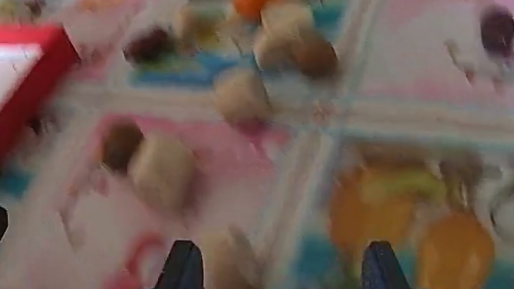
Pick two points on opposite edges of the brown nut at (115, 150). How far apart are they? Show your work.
True span ≈ 2.5 cm
Edges: (107, 168), (131, 121)
Span in the image = sqrt((131 - 107)^2 + (168 - 121)^2) = 53 px
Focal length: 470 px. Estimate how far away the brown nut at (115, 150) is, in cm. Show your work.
Distance from the camera = focal length * true span / span in the image = 470 * 2.5 / 53 = 22.2 cm
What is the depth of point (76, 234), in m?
0.209
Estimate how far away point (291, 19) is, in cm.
24.5
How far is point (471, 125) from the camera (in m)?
0.191
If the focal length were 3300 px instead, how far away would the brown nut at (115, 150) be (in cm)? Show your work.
Distance from the camera = focal length * true span / span in the image = 3300 * 2.5 / 53 = 155.7 cm
